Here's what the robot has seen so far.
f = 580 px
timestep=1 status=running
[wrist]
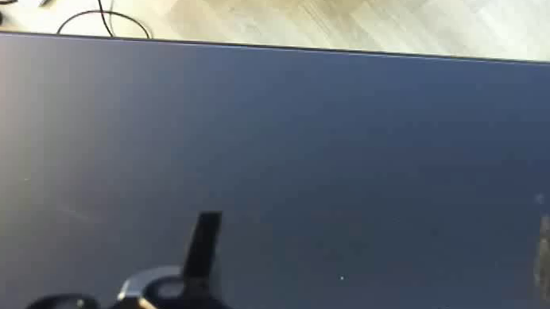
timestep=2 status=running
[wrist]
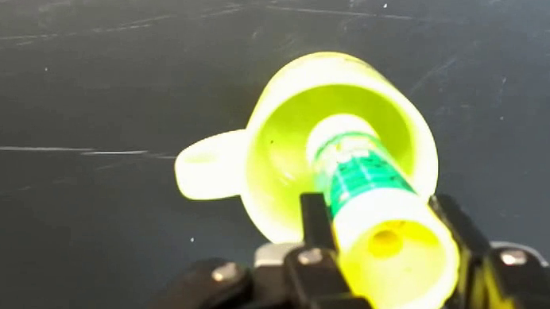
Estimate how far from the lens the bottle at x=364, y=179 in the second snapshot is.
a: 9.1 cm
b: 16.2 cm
b: 16.2 cm
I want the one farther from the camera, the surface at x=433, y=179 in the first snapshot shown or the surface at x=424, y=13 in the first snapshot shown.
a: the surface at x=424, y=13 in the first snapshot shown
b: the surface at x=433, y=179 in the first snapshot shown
a: the surface at x=424, y=13 in the first snapshot shown
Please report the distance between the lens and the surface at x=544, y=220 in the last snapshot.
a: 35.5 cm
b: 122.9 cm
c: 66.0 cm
a: 35.5 cm
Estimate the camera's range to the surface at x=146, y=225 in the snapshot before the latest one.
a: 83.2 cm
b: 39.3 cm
b: 39.3 cm
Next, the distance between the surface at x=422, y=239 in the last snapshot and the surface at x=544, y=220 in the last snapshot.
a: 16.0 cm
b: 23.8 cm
b: 23.8 cm
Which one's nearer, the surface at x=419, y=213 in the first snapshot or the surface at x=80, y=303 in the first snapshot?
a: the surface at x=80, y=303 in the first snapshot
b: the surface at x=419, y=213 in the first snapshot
a: the surface at x=80, y=303 in the first snapshot
